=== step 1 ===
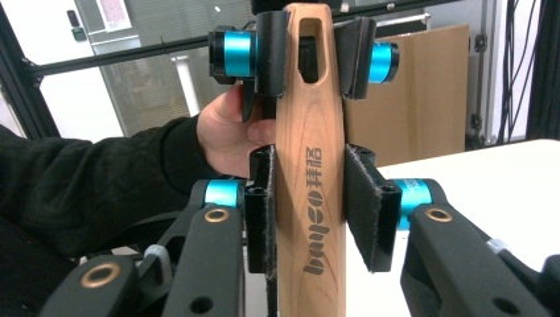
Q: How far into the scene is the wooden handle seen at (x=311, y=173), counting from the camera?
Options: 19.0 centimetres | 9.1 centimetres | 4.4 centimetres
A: 9.1 centimetres
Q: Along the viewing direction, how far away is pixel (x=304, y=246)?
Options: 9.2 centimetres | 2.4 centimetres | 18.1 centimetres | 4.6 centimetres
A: 9.2 centimetres
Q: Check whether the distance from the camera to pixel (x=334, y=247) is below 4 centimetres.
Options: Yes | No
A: No
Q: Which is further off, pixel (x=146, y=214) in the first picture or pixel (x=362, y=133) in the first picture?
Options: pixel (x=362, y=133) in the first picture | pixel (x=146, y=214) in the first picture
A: pixel (x=362, y=133) in the first picture
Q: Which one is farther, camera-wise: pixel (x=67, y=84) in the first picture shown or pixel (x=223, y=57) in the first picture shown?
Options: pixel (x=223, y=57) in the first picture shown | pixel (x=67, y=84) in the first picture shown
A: pixel (x=67, y=84) in the first picture shown
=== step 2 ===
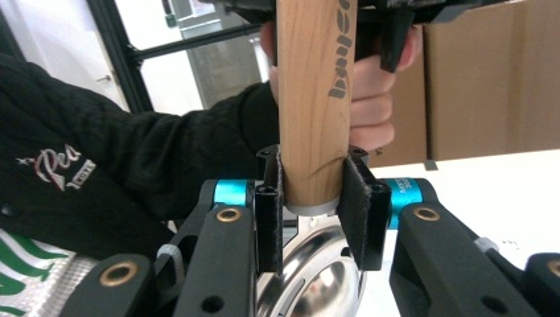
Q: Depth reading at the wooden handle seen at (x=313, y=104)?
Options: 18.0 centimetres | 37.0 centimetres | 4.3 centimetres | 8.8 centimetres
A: 8.8 centimetres
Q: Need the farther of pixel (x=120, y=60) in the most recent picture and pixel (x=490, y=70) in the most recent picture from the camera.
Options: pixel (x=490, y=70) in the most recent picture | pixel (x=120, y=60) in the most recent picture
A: pixel (x=490, y=70) in the most recent picture
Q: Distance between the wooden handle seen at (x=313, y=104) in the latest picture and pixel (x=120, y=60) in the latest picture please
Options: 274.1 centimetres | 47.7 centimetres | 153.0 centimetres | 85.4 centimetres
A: 85.4 centimetres
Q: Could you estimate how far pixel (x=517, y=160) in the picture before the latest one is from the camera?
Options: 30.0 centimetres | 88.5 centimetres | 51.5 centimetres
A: 51.5 centimetres
